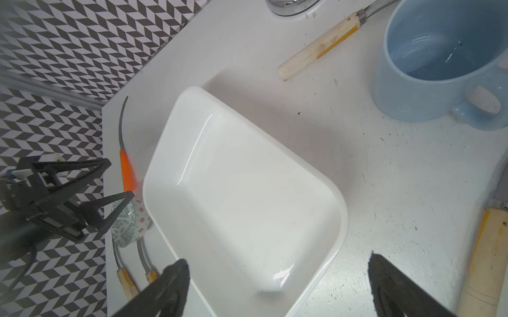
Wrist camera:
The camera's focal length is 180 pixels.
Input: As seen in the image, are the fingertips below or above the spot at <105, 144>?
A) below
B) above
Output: A
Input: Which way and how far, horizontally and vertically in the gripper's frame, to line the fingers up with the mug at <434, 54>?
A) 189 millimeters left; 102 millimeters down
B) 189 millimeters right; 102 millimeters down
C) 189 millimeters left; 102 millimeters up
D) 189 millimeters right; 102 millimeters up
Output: D
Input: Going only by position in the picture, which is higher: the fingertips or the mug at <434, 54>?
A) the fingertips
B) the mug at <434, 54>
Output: B
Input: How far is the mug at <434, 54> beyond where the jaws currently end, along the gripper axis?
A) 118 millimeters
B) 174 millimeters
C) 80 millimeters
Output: B
